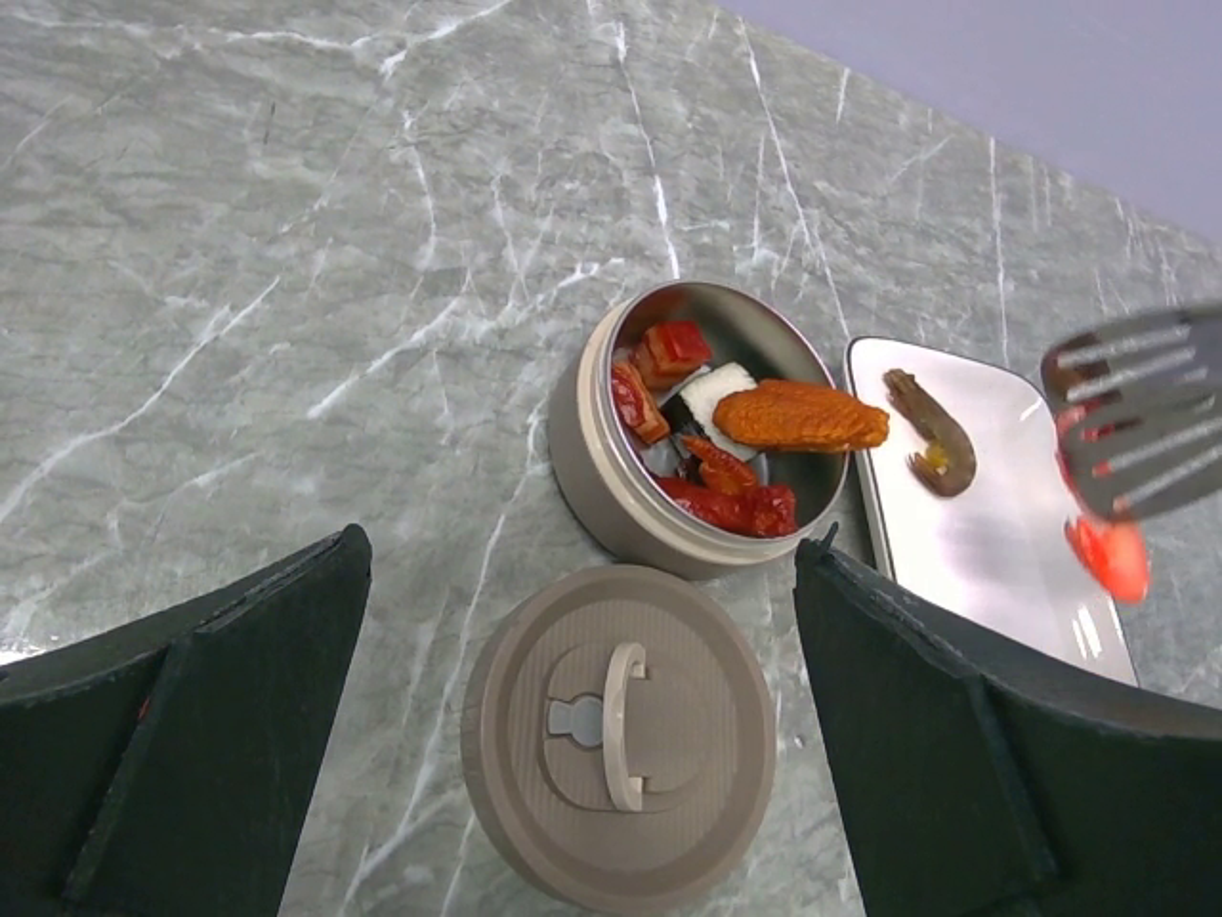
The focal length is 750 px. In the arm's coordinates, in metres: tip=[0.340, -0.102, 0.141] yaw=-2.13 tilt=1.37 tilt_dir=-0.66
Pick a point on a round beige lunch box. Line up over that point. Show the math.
Round beige lunch box: at (608, 488)
Spot straight below the gripper: (421, 667)
Error right in the image ≈ 0.048 m
Error up in the image ≈ 0.061 m
Image right, in the arm's axes = (cos(yaw), sin(yaw)) = (cos(-2.13), sin(-2.13)) = (-0.531, -0.848)
Image up, in the arm's axes = (-sin(yaw), cos(yaw)) = (0.848, -0.531)
Move = error right × image right + error up × image up = 0.048 × (-0.531, -0.848) + 0.061 × (0.848, -0.531) = (0.026, -0.073) m
New position = tip + move = (0.340, -0.102) + (0.026, -0.073) = (0.366, -0.175) m
Length of the move = √(0.026² + (-0.073)²) = 0.077 m
Lined up already (within 0.02 m)? 0.077 ≥ 0.02, so no
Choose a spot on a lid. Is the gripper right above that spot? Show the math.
Lid: at (621, 730)
Spot straight below the gripper: (421, 667)
Error right in the image ≈ 0.056 m
Error up in the image ≈ -0.020 m
Image right, in the arm's axes = (cos(yaw), sin(yaw)) = (cos(-2.13), sin(-2.13)) = (-0.531, -0.848)
Image up, in the arm's axes = (-sin(yaw), cos(yaw)) = (0.848, -0.531)
Move = error right × image right + error up × image up = 0.056 × (-0.531, -0.848) + (-0.020) × (0.848, -0.531) = (-0.047, -0.037) m
New position = tip + move = (0.340, -0.102) + (-0.047, -0.037) = (0.293, -0.139) m
Length of the move = √((-0.047)² + (-0.037)²) = 0.060 m
Lined up (within 0.02 m)? 0.060 ≥ 0.02, so no
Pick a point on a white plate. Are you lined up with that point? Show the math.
White plate: at (986, 554)
Spot straight below the gripper: (421, 667)
Error right in the image ≈ 0.278 m
Error up in the image ≈ 0.082 m
Image right, in the arm's axes = (cos(yaw), sin(yaw)) = (cos(-2.13), sin(-2.13)) = (-0.531, -0.848)
Image up, in the arm's axes = (-sin(yaw), cos(yaw)) = (0.848, -0.531)
Move = error right × image right + error up × image up = 0.278 × (-0.531, -0.848) + 0.082 × (0.848, -0.531) = (-0.078, -0.279) m
New position = tip + move = (0.340, -0.102) + (-0.078, -0.279) = (0.262, -0.381) m
Length of the move = √((-0.078)² + (-0.279)²) = 0.290 m
Lined up (within 0.02 m)? 0.290 ≥ 0.02, so no
